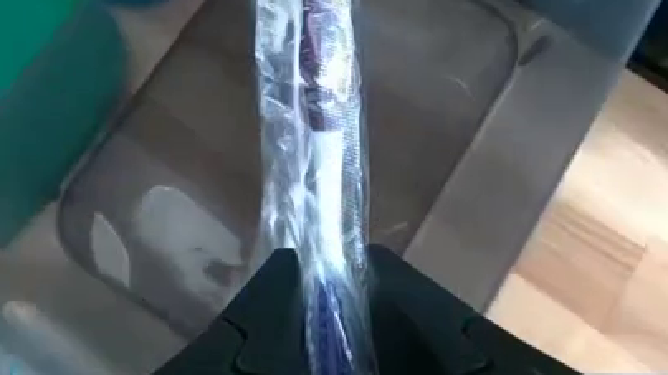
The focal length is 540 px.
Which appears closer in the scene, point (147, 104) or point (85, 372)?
point (85, 372)

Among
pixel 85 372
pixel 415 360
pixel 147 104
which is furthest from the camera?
pixel 147 104

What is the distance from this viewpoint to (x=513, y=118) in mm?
211

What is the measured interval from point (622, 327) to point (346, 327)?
0.501ft

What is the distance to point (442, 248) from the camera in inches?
7.88

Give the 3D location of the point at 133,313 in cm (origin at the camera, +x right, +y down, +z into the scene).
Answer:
(-7.2, 4.5, 18.5)

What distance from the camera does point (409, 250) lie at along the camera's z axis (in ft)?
0.652

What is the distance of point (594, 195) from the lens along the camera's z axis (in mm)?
210

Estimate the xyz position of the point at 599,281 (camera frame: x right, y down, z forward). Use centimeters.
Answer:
(9.7, 3.4, 20.6)

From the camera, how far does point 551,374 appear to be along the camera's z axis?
2.38 inches

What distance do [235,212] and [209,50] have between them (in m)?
0.065

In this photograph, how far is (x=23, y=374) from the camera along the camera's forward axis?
17.1 centimetres

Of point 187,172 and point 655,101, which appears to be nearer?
point 187,172

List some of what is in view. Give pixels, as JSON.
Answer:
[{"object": "clear bin", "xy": [192, 192]}]

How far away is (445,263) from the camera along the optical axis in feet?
0.654

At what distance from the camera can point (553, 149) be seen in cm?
21.1

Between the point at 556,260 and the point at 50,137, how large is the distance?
0.637 feet

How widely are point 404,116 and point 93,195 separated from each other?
12.1cm
